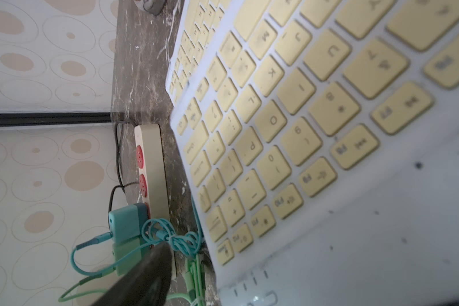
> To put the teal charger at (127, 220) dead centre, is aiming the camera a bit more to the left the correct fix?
yes
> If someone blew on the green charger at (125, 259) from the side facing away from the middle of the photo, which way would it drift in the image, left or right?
right
